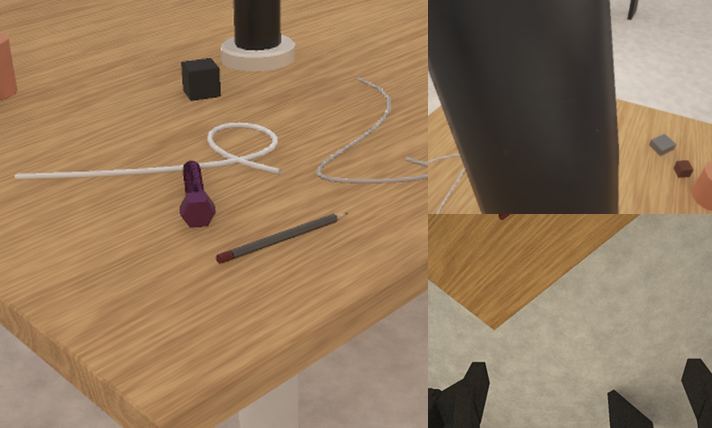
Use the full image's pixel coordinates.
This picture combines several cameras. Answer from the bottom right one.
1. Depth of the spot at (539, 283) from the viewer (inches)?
approximately 17.5 inches
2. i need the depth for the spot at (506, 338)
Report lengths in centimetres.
approximately 129.8 centimetres
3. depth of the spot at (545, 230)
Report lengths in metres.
approximately 0.400 metres
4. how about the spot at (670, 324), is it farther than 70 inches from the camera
no
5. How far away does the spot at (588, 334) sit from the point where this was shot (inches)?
approximately 50.2 inches
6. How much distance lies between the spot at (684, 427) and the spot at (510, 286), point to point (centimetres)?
approximately 143.7 centimetres
